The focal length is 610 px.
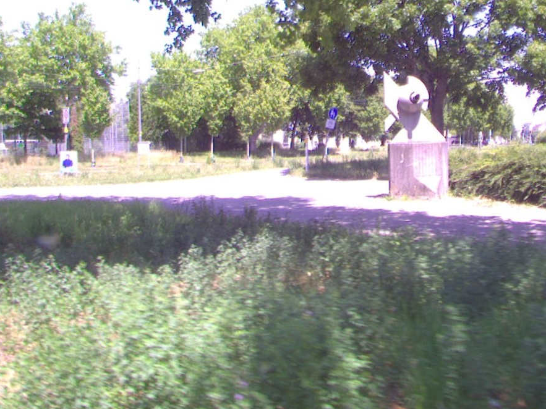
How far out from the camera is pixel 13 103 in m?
63.1

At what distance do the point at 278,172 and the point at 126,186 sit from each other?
8749 mm

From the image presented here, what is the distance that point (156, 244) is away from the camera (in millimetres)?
8575

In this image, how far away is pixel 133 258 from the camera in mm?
7819

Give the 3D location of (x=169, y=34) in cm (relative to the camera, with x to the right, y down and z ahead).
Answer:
(-226, -361, 1353)

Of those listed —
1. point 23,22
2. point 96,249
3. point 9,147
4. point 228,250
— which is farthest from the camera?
point 9,147

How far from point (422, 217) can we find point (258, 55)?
51137mm

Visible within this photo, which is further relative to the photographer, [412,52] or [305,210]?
[412,52]

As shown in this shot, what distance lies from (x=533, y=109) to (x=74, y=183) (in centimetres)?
2223

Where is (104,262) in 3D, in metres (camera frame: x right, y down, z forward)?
(-2.03, 0.67, 7.90)

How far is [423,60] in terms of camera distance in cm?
2651

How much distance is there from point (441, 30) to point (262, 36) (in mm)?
41862

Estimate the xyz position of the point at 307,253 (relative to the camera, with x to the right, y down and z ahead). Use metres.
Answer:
(0.43, 0.57, 7.41)

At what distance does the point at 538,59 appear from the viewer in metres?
19.7

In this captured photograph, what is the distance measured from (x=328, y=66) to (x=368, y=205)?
31.0 feet

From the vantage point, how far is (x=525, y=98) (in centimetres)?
2789

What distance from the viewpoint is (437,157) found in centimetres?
1530

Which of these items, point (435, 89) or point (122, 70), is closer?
point (435, 89)

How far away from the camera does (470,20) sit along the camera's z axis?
1952 centimetres

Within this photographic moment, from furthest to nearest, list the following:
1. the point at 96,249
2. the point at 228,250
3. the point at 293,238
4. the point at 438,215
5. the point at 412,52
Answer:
the point at 412,52
the point at 438,215
the point at 96,249
the point at 293,238
the point at 228,250

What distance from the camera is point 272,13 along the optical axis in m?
8.24

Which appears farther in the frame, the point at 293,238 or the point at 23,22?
the point at 23,22

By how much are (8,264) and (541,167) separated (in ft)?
35.4
